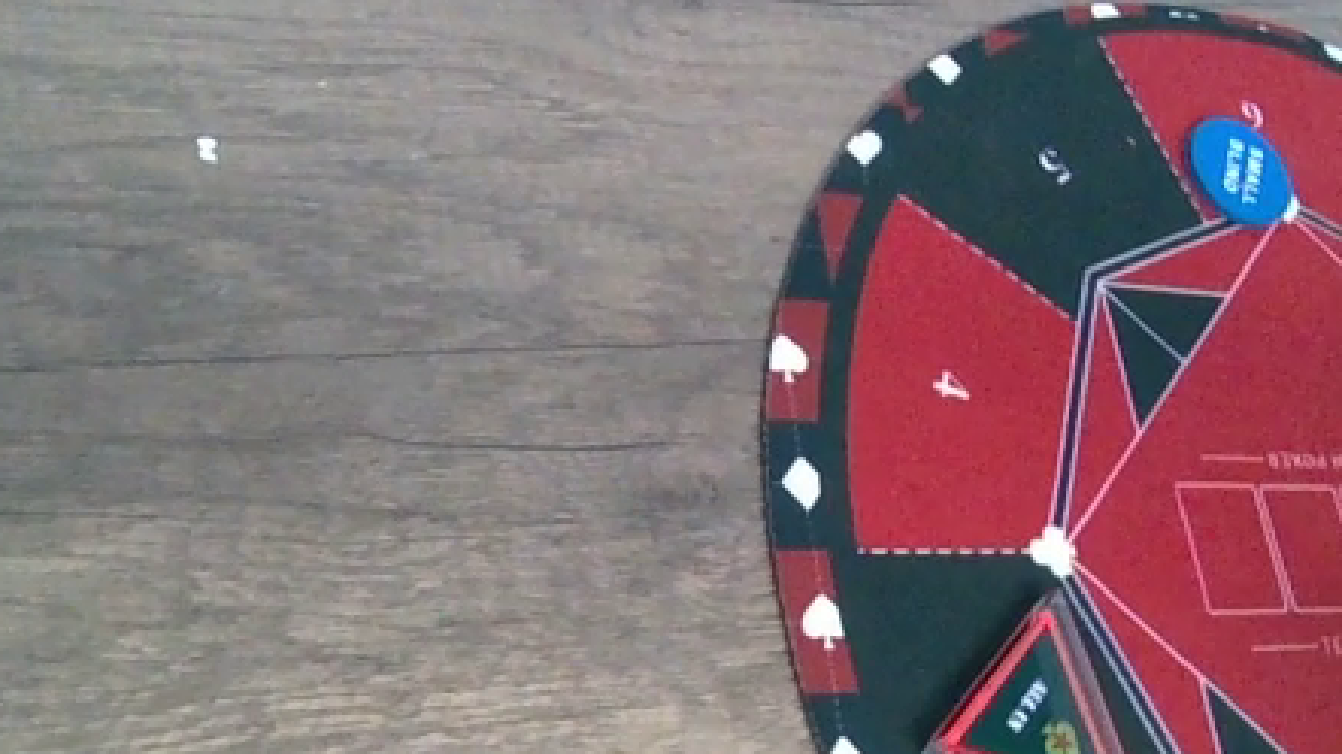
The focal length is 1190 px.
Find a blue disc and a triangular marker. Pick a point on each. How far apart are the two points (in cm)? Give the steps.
Blue disc: pixel (1243, 174), depth ≈ 47.2 cm
Triangular marker: pixel (1034, 725), depth ≈ 34.8 cm
Difference in the image plane ≈ 23.3 cm
Depth difference = 47.2 - 34.8 = 12.4 cm
Distance = √(difference in the image plane² + depth difference²) = √(23.3² + 12.4²) = 26.4 cm
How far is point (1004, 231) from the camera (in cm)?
42.0
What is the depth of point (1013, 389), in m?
0.395
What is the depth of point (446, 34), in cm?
37.5
